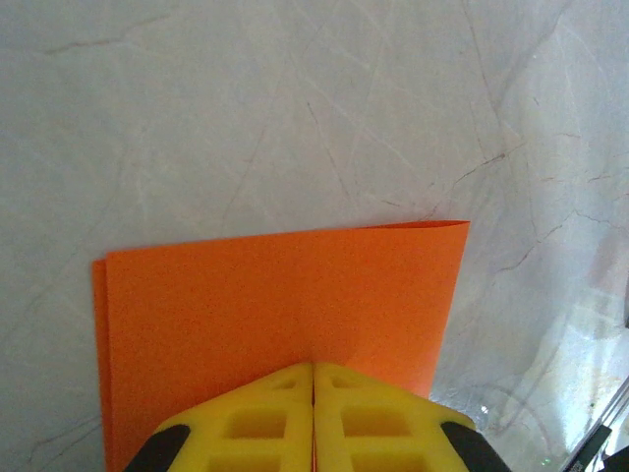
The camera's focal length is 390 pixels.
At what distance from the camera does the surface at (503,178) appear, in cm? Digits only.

12.7

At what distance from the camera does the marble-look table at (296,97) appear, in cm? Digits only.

7.0

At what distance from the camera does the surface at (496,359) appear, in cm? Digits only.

16.7

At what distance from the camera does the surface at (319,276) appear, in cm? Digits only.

8.5

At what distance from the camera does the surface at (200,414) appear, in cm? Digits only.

6.7

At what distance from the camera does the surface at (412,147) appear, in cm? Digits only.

9.4

